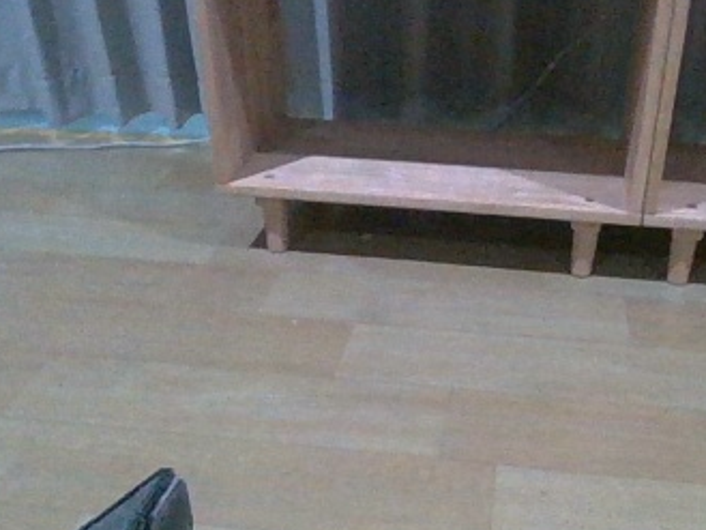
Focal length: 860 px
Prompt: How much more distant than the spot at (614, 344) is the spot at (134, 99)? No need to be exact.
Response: 0.7 m.

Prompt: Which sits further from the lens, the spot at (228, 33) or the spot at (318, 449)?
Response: The spot at (228, 33).

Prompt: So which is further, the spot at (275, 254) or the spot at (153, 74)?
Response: The spot at (153, 74).

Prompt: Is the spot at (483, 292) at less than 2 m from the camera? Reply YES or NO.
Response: YES.

